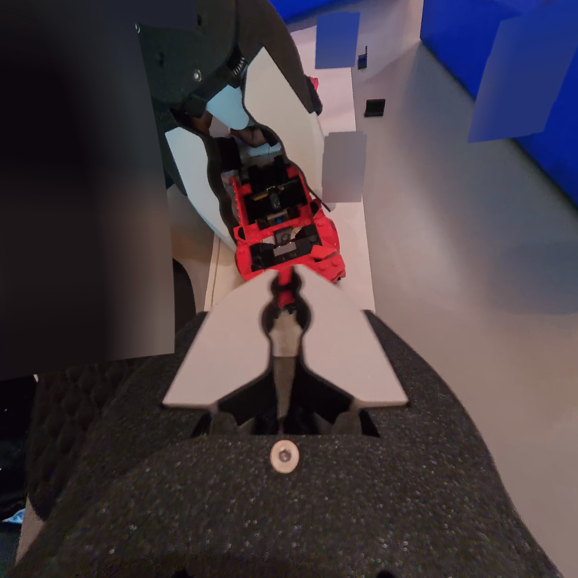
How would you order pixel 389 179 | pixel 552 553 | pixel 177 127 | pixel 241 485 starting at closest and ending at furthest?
pixel 241 485 < pixel 552 553 < pixel 177 127 < pixel 389 179

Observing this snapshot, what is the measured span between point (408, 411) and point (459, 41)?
277 mm

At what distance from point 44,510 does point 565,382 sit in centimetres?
31.0

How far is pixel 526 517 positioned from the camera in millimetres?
114

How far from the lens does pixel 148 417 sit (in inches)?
2.38

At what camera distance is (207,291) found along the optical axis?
0.197 m

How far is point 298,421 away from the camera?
15.0 centimetres

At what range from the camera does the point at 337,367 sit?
0.238ft

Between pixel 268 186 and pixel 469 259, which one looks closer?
pixel 469 259

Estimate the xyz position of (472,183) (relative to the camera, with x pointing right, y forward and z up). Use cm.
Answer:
(13.2, 17.5, 7.6)

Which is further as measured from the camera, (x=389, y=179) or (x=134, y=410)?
(x=389, y=179)

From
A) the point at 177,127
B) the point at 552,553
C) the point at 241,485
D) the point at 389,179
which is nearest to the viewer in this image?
the point at 241,485

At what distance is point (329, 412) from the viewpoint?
0.070 meters

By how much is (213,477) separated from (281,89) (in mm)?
171

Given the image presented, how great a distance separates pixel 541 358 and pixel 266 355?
0.156 m

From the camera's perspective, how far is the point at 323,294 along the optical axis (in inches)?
4.10

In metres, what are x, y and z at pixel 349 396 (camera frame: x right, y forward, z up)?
(0.016, 0.065, -0.029)

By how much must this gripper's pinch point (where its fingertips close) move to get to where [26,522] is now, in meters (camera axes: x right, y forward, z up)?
(-0.180, 0.024, -0.172)

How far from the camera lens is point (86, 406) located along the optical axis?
0.549 feet

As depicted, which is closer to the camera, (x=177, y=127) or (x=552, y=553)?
(x=552, y=553)

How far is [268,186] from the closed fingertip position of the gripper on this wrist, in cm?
9.9

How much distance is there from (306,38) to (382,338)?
0.366 meters

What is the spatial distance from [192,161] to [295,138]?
2.83 inches

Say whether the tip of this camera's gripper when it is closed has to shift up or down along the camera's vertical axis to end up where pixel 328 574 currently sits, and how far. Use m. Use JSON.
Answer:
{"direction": "down", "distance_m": 0.053}

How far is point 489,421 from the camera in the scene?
0.129 metres

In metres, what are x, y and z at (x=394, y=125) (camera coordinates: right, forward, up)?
(0.091, 0.209, 0.141)

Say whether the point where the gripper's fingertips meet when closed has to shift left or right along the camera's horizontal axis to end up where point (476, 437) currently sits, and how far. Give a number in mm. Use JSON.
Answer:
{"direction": "right", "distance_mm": 45}
